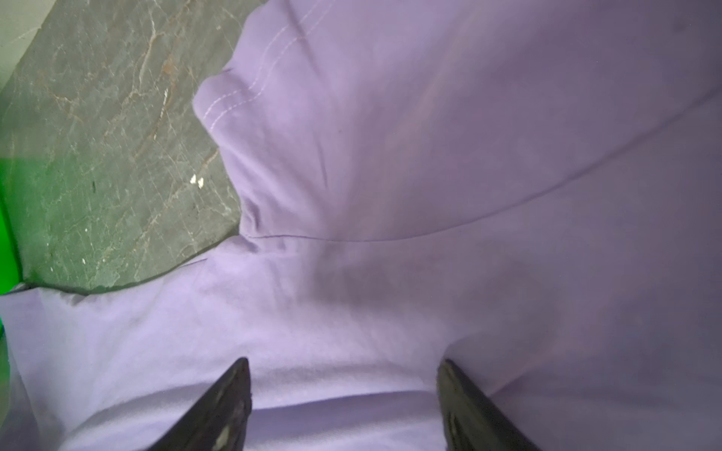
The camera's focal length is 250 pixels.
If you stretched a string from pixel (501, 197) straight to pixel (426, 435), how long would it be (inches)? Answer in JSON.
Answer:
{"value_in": 3}
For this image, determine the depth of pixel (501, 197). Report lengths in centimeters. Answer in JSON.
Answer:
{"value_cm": 9}
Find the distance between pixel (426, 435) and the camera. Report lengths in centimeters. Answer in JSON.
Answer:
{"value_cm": 10}
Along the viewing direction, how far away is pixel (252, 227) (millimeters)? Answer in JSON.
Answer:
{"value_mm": 131}
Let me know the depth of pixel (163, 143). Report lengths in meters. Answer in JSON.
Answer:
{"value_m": 0.17}
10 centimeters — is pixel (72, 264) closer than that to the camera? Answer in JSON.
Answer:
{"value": false}
